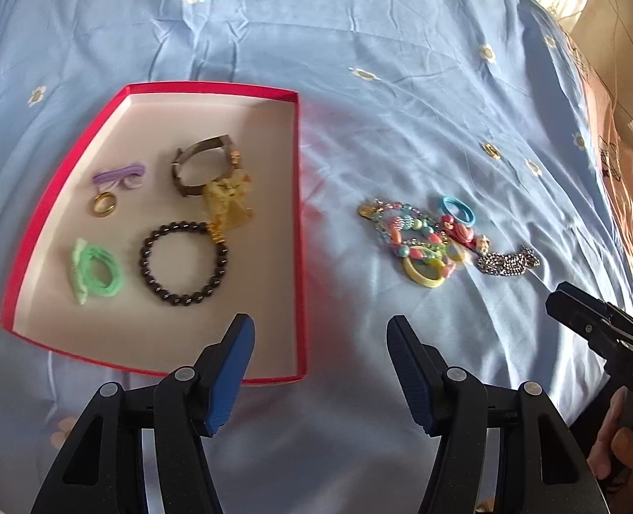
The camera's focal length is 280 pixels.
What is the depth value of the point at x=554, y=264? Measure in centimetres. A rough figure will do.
Roughly 24cm
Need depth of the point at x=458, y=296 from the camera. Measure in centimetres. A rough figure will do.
Roughly 20cm
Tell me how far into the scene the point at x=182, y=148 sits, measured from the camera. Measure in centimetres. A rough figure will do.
Roughly 22cm
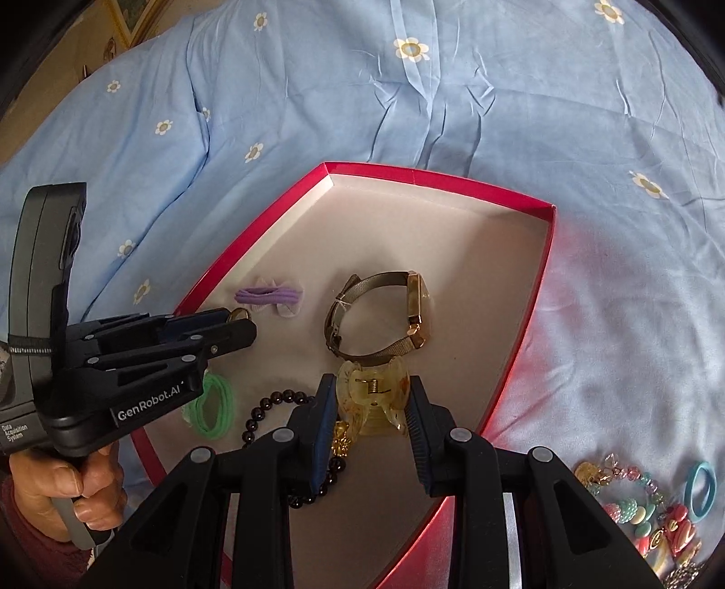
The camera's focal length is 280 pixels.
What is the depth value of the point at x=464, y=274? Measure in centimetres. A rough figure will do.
Roughly 16cm
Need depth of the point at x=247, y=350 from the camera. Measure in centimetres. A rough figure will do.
Roughly 17cm
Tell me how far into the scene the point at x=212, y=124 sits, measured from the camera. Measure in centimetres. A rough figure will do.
Roughly 48cm
